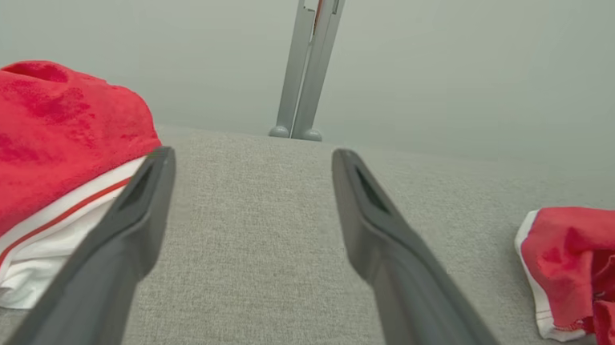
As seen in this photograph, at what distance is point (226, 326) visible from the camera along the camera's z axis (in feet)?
0.758

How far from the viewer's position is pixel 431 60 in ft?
2.473

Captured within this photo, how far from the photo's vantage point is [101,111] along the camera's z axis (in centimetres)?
24.2

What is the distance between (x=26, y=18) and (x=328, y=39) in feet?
1.731

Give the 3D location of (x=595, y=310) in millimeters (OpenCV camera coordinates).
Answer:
(173, 83, 268)

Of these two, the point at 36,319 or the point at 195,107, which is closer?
the point at 36,319

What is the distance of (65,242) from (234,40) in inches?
20.89

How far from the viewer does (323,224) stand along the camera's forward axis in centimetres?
32.7

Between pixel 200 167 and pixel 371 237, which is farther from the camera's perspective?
pixel 200 167

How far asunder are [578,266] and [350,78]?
529 mm

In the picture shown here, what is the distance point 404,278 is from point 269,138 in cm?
39.4

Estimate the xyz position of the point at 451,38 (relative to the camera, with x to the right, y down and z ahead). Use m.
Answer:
(0.256, -0.242, 0.737)

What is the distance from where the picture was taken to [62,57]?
62.5cm

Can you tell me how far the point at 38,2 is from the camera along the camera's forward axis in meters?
0.572

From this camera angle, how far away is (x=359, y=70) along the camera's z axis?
741 millimetres

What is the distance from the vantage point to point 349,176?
0.318ft

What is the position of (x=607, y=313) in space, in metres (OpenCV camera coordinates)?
(0.173, 0.082, 0.259)

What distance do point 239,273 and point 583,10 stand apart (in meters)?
0.808

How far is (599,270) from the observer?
0.932ft

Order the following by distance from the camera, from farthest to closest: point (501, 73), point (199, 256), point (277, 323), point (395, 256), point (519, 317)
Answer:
point (501, 73) → point (519, 317) → point (199, 256) → point (277, 323) → point (395, 256)

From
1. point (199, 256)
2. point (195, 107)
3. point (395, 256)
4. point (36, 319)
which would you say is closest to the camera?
point (36, 319)

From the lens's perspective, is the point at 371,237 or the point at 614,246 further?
the point at 614,246

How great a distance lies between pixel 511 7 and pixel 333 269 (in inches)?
25.93
